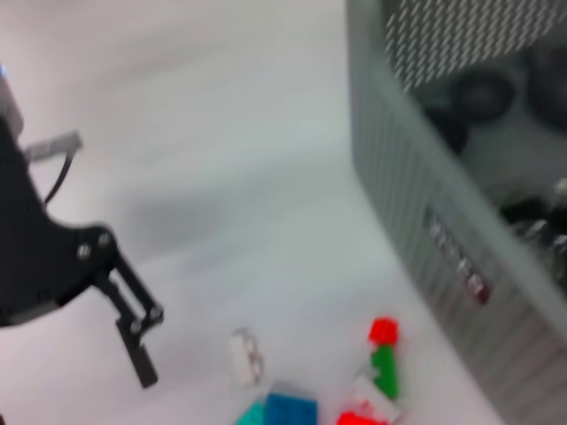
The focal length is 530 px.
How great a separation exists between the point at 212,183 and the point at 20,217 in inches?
8.29

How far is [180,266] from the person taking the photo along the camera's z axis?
39.8 centimetres

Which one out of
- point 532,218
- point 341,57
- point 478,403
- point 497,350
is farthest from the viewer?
point 341,57

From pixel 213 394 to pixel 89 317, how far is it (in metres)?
0.108

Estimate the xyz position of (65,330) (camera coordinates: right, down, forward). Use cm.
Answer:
(-15.7, 8.1, 38.1)

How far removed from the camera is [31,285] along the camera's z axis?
0.228 metres

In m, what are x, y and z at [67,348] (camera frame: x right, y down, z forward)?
(-0.153, 0.092, 0.374)

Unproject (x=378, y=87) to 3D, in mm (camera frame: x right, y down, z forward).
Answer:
(44, -63, 265)

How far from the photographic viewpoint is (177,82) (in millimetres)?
497

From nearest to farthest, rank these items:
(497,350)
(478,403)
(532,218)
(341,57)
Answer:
(497,350) < (478,403) < (532,218) < (341,57)

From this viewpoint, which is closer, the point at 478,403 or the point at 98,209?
the point at 478,403

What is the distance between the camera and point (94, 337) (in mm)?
376

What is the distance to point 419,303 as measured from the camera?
1.204 feet

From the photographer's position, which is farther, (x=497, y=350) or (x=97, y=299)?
(x=97, y=299)

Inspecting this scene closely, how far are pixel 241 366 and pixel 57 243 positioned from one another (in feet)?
0.511

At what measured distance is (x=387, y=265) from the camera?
1.258ft

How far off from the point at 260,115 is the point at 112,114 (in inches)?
5.28

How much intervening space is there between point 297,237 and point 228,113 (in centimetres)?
14.1

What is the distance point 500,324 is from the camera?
0.255 meters

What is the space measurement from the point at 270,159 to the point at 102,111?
0.546 feet

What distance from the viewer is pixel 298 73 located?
1.606 ft

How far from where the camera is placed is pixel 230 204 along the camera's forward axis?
16.63 inches
